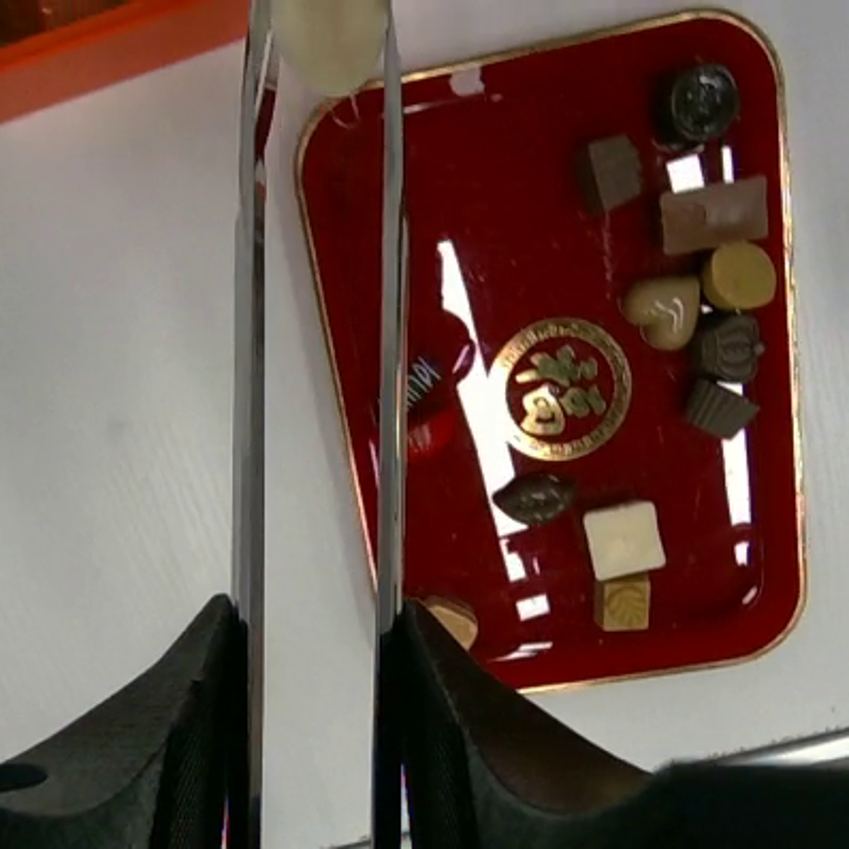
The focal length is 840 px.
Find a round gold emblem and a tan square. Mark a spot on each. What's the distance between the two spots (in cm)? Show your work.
Round gold emblem: at (562, 374), depth: about 32.4 cm
Tan square: at (623, 598), depth: about 33.3 cm
Difference across the image: about 9.2 cm
Depth difference = 33.3 - 32.4 = 0.9 cm
Distance = sqrt(difference across the image^2 + depth difference^2) = sqrt(9.2^2 + 0.9^2) = 9.2 cm
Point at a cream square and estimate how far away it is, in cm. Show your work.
Pixel: (623, 545)
Edge pixels: (588, 548), (657, 533)
Span in the image = sqrt((657 - 588)^2 + (548 - 533)^2) = 71 px
Physical span: about 2.7 cm
Depth = focal length * physical span / span in the image = 840 * 2.7 / 71 = 31.9 cm
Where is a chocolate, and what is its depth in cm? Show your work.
Pixel: (705, 218)
Edge pixels: (662, 226), (767, 207)
Span in the image = sqrt((767 - 662)^2 + (226 - 207)^2) = 107 px
Physical span: about 3.6 cm
Depth = focal length * physical span / span in the image = 840 * 3.6 / 107 = 28.3 cm
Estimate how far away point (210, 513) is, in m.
0.353
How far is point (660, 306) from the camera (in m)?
0.304
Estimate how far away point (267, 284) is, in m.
0.325
